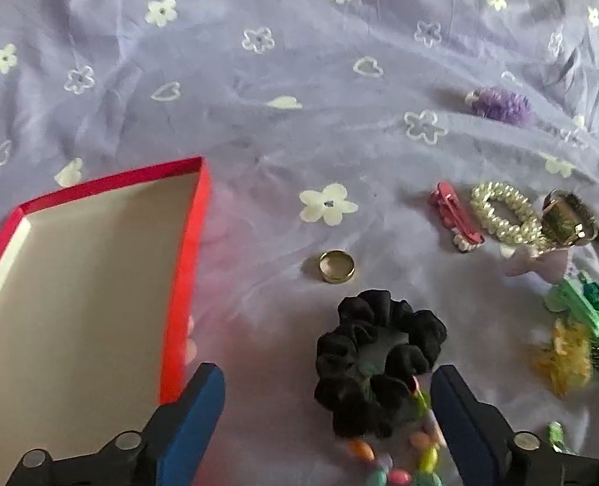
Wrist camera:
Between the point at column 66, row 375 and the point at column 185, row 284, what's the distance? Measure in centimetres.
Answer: 10.0 cm
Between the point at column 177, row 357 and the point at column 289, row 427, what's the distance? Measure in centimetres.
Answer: 6.6 cm
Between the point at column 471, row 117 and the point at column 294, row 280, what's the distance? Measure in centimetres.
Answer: 27.0 cm
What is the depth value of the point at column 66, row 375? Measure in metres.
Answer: 0.179 m
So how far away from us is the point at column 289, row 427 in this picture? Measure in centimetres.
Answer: 15.3 cm
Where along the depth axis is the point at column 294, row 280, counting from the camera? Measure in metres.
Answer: 0.218 m
